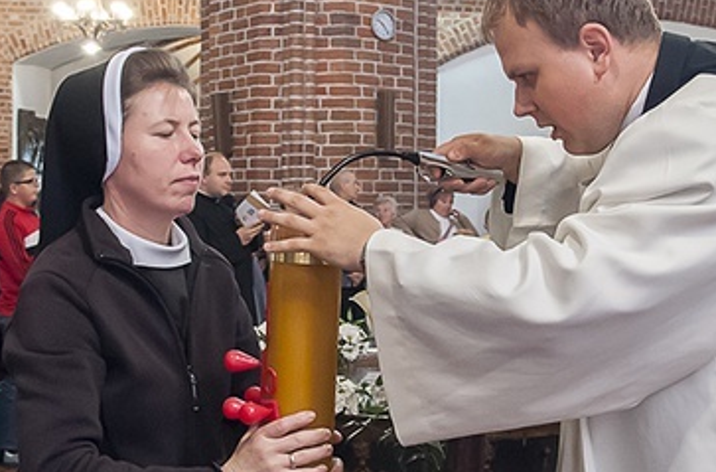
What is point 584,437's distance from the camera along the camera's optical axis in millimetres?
1598

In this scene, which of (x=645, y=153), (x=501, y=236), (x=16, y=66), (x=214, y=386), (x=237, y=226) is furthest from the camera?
(x=16, y=66)

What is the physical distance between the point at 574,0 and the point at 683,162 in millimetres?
287

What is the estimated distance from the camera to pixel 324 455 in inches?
62.5

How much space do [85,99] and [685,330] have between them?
3.07 ft

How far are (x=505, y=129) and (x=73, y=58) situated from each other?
6.02m

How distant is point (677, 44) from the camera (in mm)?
1684

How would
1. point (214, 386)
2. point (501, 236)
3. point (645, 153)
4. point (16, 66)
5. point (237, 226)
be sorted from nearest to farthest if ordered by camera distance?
point (645, 153) → point (214, 386) → point (501, 236) → point (237, 226) → point (16, 66)

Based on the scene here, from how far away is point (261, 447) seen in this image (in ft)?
5.16

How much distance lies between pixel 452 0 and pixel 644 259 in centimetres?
1395

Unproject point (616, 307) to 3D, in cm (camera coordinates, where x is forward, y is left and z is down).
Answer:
(143, -31, 9)

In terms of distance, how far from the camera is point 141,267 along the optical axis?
179cm

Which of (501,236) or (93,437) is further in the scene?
(501,236)

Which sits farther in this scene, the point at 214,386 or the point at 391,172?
the point at 391,172

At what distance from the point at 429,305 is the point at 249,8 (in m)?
6.24

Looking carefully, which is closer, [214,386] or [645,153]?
[645,153]

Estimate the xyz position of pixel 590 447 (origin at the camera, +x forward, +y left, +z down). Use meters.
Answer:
(1.59, -0.32, 0.29)

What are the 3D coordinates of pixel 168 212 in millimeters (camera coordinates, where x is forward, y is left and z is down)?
(1800, 293, -36)

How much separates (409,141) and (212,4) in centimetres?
161

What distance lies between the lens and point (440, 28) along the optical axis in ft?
48.2

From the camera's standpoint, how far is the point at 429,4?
7959 mm

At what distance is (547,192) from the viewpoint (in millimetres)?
2198

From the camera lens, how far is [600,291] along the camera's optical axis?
1428 mm
